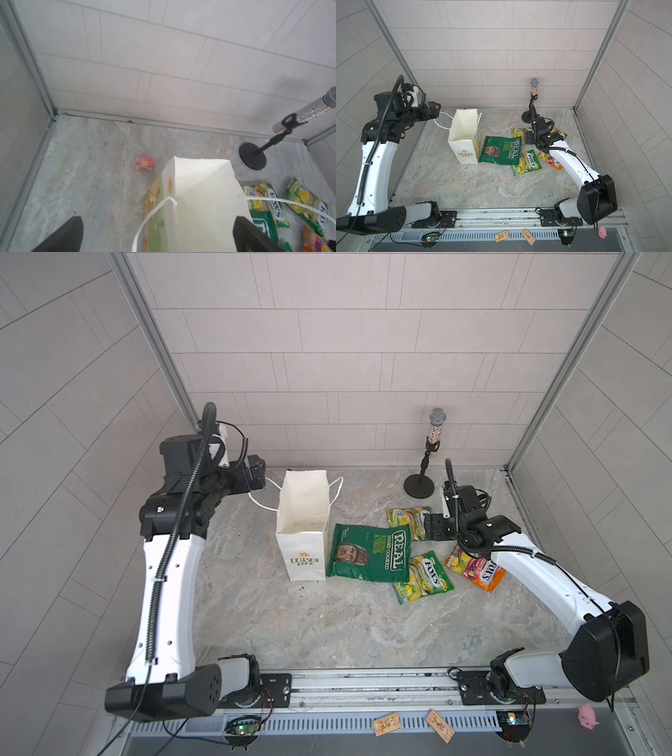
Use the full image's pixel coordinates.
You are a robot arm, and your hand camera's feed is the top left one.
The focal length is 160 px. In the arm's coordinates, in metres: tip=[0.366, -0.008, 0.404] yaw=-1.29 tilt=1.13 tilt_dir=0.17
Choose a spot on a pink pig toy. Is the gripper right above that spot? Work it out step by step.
Pink pig toy: at (146, 163)
Where the gripper would land: (123, 250)
Error right in the image ≈ 0.040 m
Error up in the image ≈ 0.211 m
Image right, in the arm's axes = (cos(yaw), sin(yaw)) = (cos(-1.29), sin(-1.29)) = (0.277, -0.961)
Image up, in the arm's axes = (-sin(yaw), cos(yaw)) = (0.961, 0.277)
Move = error right × image right + error up × image up = 0.040 × (0.277, -0.961) + 0.211 × (0.961, 0.277) = (0.214, 0.020) m
Target = tip + move = (0.366, -0.008) + (0.214, 0.020) = (0.580, 0.012) m
Distance to move = √(0.214² + 0.020²) = 0.215 m
Lined up (within 0.02 m)? 0.215 ≥ 0.02, so no
